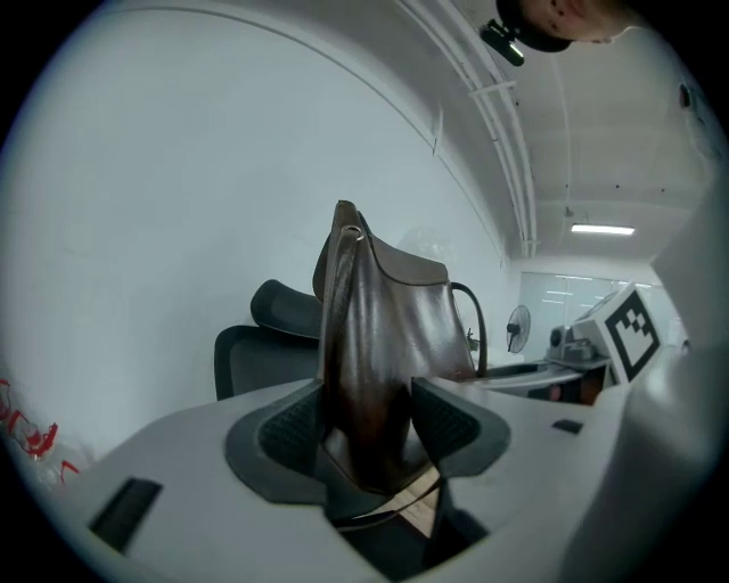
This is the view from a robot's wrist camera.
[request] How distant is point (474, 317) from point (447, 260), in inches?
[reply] 43.2 inches.
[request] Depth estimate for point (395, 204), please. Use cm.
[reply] 78.0 centimetres.
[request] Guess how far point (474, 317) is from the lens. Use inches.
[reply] 56.5 inches.
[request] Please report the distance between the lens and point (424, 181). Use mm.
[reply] 916 millimetres.
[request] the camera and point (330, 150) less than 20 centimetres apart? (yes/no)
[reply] No.
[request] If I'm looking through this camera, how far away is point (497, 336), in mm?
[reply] 2682 millimetres.
